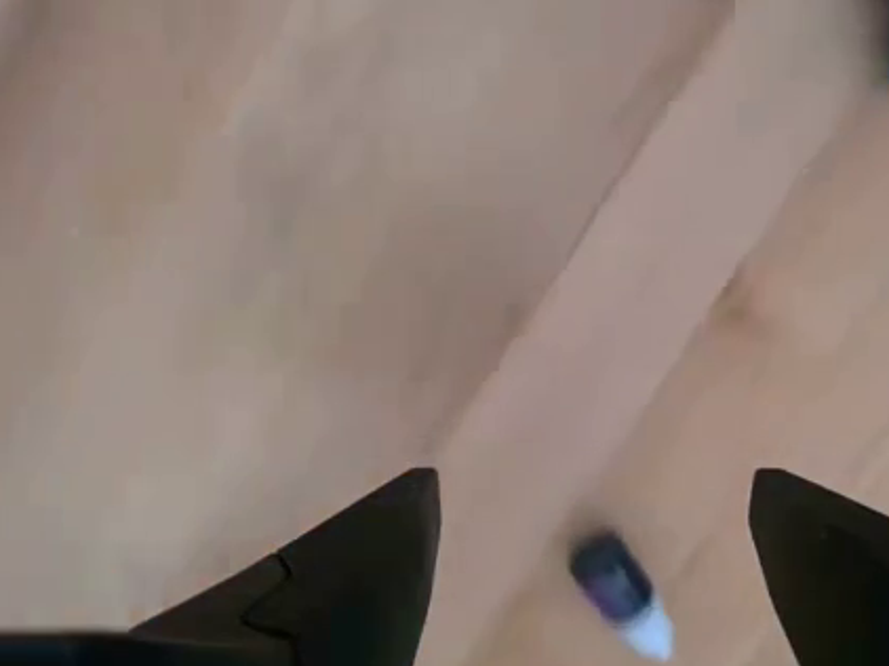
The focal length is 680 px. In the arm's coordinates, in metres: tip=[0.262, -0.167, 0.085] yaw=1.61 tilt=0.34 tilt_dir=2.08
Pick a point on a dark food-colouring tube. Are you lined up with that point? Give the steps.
Dark food-colouring tube: at (620, 595)
Spot straight below the gripper: (478, 391)
Error right in the picture ≈ 0.040 m
Error up in the picture ≈ -0.064 m
Picture right, in the arm's axes = (cos(yaw), sin(yaw)) = (cos(1.61), sin(1.61)) = (-0.039, 0.999)
Picture up, in the arm's axes = (-sin(yaw), cos(yaw)) = (-0.999, -0.039)
Move = error right × picture right + error up × picture up = 0.040 × (-0.039, 0.999) + (-0.064) × (-0.999, -0.039) = (0.062, 0.042) m
Target = tip + move = (0.262, -0.167) + (0.062, 0.042) = (0.324, -0.125) m
Distance to move = √(0.062² + 0.042²) = 0.075 m
Lined up (within 0.02 m)? 0.075 ≥ 0.02, so no
